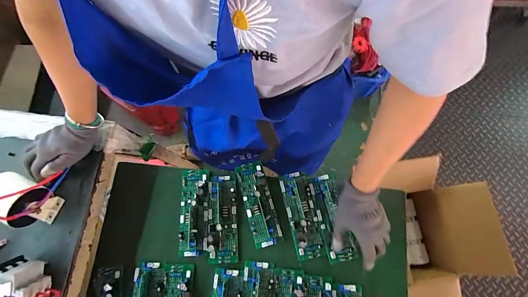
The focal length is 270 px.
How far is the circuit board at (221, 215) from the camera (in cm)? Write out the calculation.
Opposite edges: (220, 175), (220, 264)
Real size ≈ 18.6 cm
Size in the image = 264 - 175 = 89 px
Depth = focal length × real size / size in the image = 270 × 18.6 / 89 = 56.4 cm
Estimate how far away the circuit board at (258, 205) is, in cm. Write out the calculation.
Opposite edges: (247, 163), (270, 246)
Real size ≈ 18.2 cm
Size in the image = √((270 - 247)² + (246 - 163)²) = 86 px
Depth = focal length × real size / size in the image = 270 × 18.2 / 86 = 57.1 cm
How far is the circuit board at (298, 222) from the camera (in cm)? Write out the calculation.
Opposite edges: (292, 173), (312, 259)
Real size ≈ 18.4 cm
Size in the image = √((312 - 292)² + (259 - 173)²) = 88 px
Depth = focal length × real size / size in the image = 270 × 18.4 / 88 = 56.5 cm
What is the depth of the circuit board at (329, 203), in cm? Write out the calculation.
Opposite edges: (320, 174), (345, 261)
Real size ≈ 18.8 cm
Size in the image = √((345 - 320)² + (261 - 174)²) = 91 px
Depth = focal length × real size / size in the image = 270 × 18.8 / 91 = 55.8 cm
